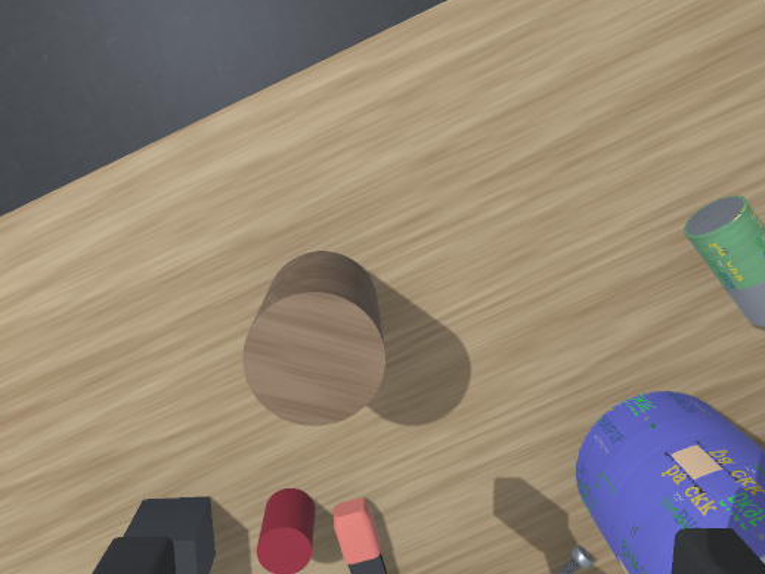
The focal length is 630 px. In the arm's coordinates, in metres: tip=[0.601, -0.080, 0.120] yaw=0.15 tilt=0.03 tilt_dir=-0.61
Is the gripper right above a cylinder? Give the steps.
Cylinder: pixel (316, 341)
Going straight down, the gripper lands at: (382, 306)
Offset right in the picture ≈ -0.025 m
Offset up in the picture ≈ 0.008 m (measured parallel to the ground, though from here the point appears below the landing spot)
Picture right, in the arm's axes = (cos(yaw), sin(yaw)) = (cos(0.15), sin(0.15)) = (0.989, 0.149)
Picture up, in the arm's axes = (-sin(yaw), cos(yaw)) = (-0.149, 0.989)
Move = offset right × picture right + offset up × picture up = -0.025 × (0.989, 0.149) + 0.008 × (-0.149, 0.989) = (-0.026, 0.004) m
Goal = tip + move = (0.601, -0.080) + (-0.026, 0.004) = (0.575, -0.076) m
Distance to move = √((-0.026)² + 0.004²) = 0.026 m
Lined up (within 0.02 m)? 0.026 ≥ 0.02, so no
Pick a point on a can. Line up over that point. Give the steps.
Can: pixel (731, 481)
Going straight down, the gripper lands at: (382, 306)
Offset right in the picture ≈ 0.116 m
Offset up in the picture ≈ -0.042 m
Picture right, in the arm's axes = (cos(yaw), sin(yaw)) = (cos(0.15), sin(0.15)) = (0.989, 0.149)
Picture up, in the arm's axes = (-sin(yaw), cos(yaw)) = (-0.149, 0.989)
Move = offset right × picture right + offset up × picture up = 0.116 × (0.989, 0.149) + (-0.042) × (-0.149, 0.989) = (0.121, -0.024) m
Goal = tip + move = (0.601, -0.080) + (0.121, -0.024) = (0.722, -0.104) m
Distance to move = √(0.121² + (-0.024)²) = 0.123 m
Already lined up (within 0.02 m)? 0.123 ≥ 0.02, so no
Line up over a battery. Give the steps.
Battery: pixel (748, 261)
Going straight down, the gripper lands at: (382, 306)
Offset right in the picture ≈ 0.143 m
Offset up in the picture ≈ 0.024 m
Picture right, in the arm's axes = (cos(yaw), sin(yaw)) = (cos(0.15), sin(0.15)) = (0.989, 0.149)
Picture up, in the arm's axes = (-sin(yaw), cos(yaw)) = (-0.149, 0.989)
Move = offset right × picture right + offset up × picture up = 0.143 × (0.989, 0.149) + 0.024 × (-0.149, 0.989) = (0.138, 0.045) m
Goal = tip + move = (0.601, -0.080) + (0.138, 0.045) = (0.739, -0.035) m
Distance to move = √(0.138² + 0.045²) = 0.145 m
Already lined up (within 0.02 m)? 0.145 ≥ 0.02, so no
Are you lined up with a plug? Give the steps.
Plug: pixel (359, 542)
Going straight down, the gripper lands at: (382, 306)
Offset right in the picture ≈ -0.011 m
Offset up in the picture ≈ -0.107 m
Picture right, in the arm's axes = (cos(yaw), sin(yaw)) = (cos(0.15), sin(0.15)) = (0.989, 0.149)
Picture up, in the arm's axes = (-sin(yaw), cos(yaw)) = (-0.149, 0.989)
Move = offset right × picture right + offset up × picture up = -0.011 × (0.989, 0.149) + (-0.107) × (-0.149, 0.989) = (0.005, -0.107) m
Goal = tip + move = (0.601, -0.080) + (0.005, -0.107) = (0.606, -0.187) m
Distance to move = √(0.005² + (-0.107)²) = 0.107 m
Lined up (within 0.02 m)? 0.107 ≥ 0.02, so no
